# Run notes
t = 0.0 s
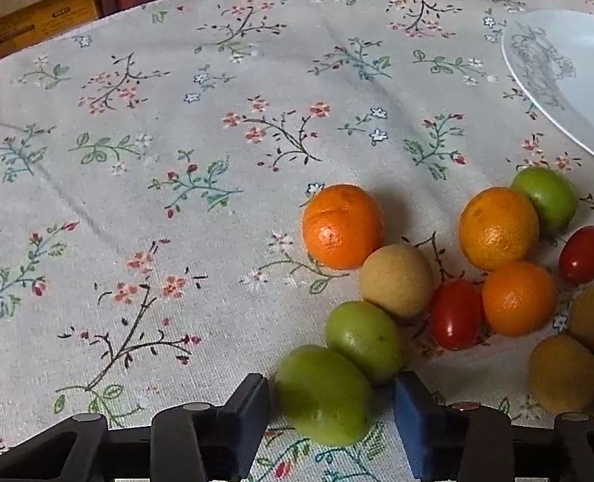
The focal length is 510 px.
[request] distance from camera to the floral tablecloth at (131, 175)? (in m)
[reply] 0.24 m
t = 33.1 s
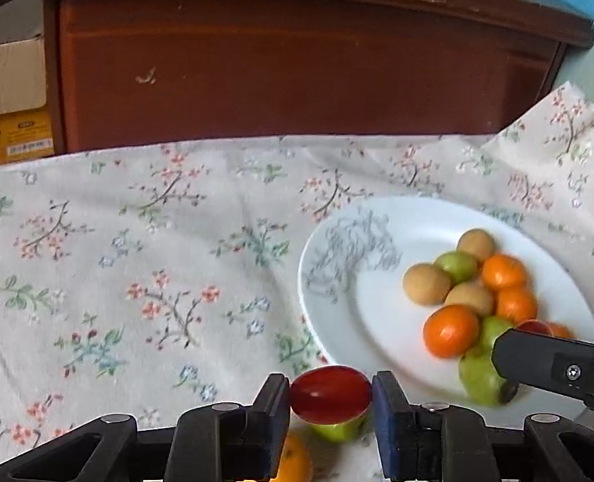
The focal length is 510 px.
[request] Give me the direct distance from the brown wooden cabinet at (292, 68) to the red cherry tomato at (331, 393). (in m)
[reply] 0.29 m
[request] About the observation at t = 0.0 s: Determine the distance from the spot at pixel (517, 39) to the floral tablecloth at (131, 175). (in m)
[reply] 0.25 m
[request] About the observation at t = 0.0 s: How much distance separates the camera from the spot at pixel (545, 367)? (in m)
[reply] 0.16 m
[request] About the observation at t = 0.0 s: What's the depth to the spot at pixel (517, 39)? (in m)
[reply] 0.29 m
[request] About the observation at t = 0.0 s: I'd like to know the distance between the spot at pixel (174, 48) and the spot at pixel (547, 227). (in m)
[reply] 0.24 m
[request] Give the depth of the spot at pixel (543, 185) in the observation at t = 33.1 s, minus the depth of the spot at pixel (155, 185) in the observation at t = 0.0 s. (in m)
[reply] 0.22 m
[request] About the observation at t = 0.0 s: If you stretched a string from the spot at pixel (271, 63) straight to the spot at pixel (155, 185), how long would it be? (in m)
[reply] 0.11 m
